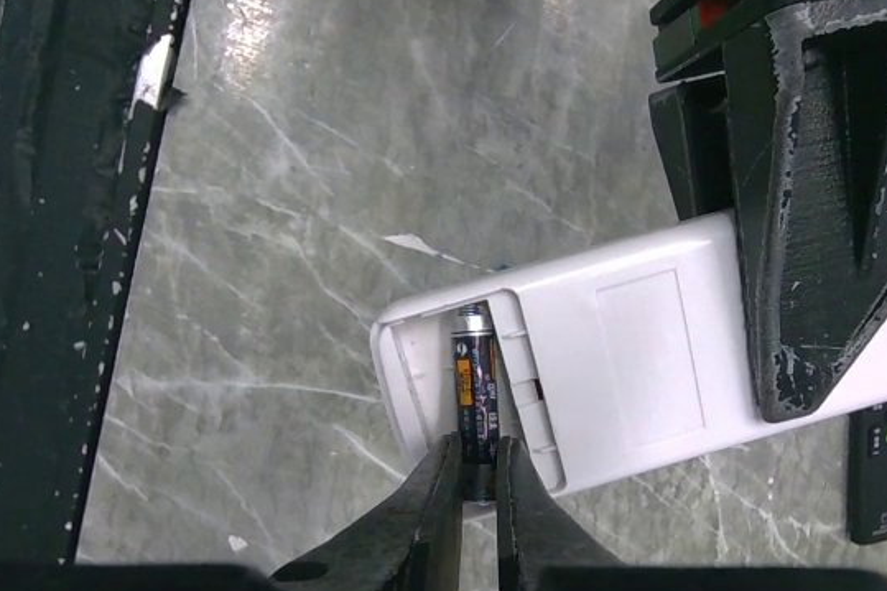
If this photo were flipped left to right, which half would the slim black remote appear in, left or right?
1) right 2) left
2) left

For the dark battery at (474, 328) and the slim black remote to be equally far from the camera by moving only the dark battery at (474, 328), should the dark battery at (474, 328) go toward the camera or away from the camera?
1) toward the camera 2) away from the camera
2) away from the camera

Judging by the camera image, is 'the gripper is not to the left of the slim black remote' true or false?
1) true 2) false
2) false

